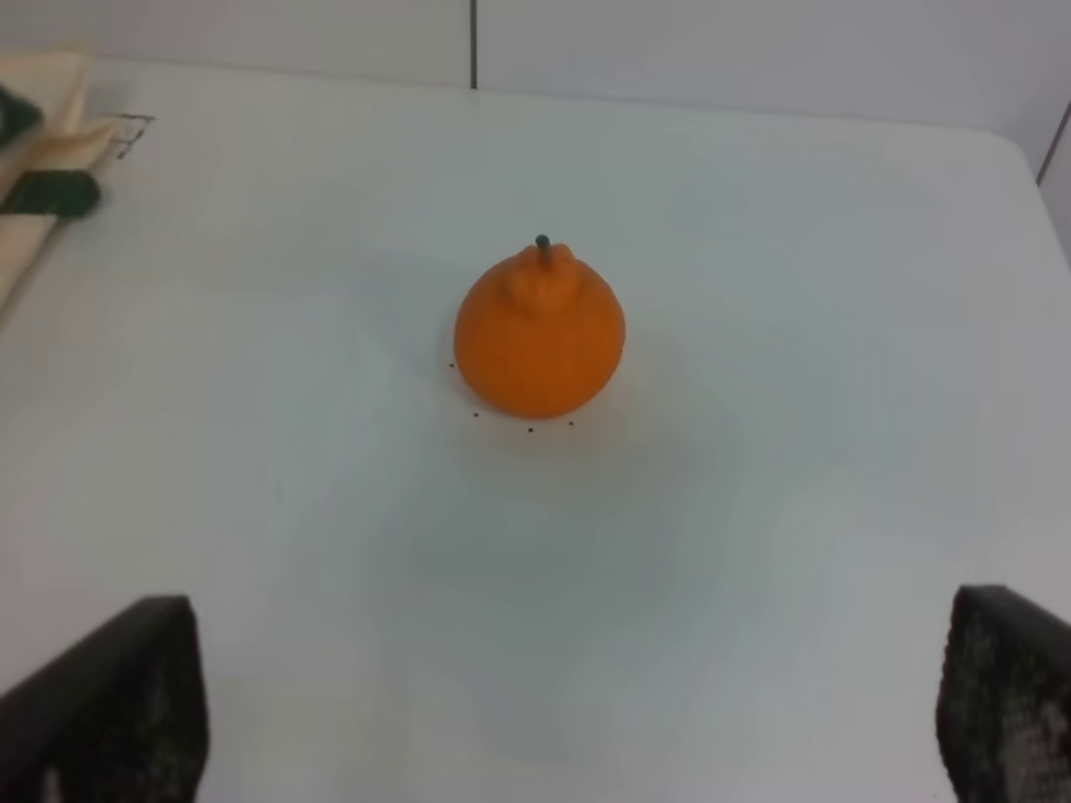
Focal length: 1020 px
In terms of width, is the orange at (539, 335) smaller than 0.054 m? No
Toward which side of the image, left or right, must the bag at (42, 132) move to be horizontally centred? Right
From the camera's view, to reach the orange at (539, 335), which way must the bag at (42, 132) travel horizontally? Right
With the bag at (42, 132) as the fixed target, is the orange at (539, 335) moved down or up in the image? Up
